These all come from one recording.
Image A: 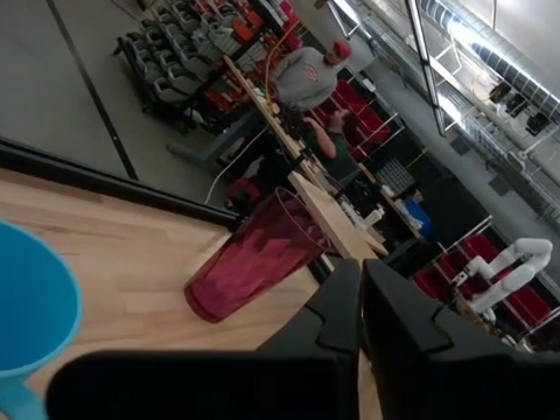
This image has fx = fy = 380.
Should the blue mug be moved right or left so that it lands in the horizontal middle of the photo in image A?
Right

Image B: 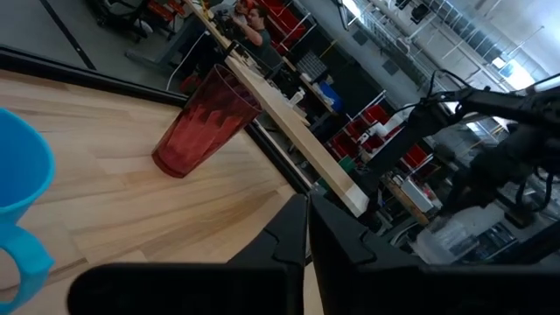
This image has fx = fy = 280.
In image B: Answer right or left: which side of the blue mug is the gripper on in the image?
Right

